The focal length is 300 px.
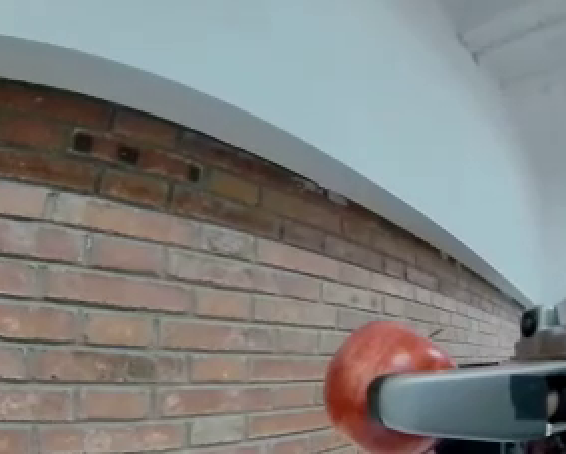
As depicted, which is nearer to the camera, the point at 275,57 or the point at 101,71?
the point at 101,71

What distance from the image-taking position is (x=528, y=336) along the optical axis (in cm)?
15.1

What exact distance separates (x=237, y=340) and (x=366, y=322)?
389mm

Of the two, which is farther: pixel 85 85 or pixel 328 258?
pixel 328 258

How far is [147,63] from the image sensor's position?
0.406 m

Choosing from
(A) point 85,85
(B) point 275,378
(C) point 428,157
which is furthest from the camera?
(C) point 428,157

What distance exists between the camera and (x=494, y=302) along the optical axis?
5.029ft

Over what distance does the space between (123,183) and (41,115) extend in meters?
0.181

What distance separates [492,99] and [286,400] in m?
2.209

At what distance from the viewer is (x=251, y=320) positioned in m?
0.557

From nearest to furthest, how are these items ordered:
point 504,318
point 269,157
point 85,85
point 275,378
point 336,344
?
point 85,85 < point 275,378 < point 269,157 < point 336,344 < point 504,318

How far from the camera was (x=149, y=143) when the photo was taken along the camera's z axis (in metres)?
0.529

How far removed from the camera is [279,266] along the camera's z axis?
2.073ft

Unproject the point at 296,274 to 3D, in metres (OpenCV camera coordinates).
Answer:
(0.029, 0.100, 0.654)

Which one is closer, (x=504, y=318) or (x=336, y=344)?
(x=336, y=344)

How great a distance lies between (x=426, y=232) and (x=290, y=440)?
705 millimetres

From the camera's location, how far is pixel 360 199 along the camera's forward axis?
0.753 metres

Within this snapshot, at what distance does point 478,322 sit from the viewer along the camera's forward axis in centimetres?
131.4

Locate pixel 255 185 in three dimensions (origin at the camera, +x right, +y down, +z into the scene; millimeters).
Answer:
(-55, -85, 646)

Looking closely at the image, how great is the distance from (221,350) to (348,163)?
43.4 centimetres

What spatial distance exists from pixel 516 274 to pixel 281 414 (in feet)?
5.205

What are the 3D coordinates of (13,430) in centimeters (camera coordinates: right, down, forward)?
(-39.1, 25.3, 26.9)

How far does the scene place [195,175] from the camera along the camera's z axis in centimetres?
56.8
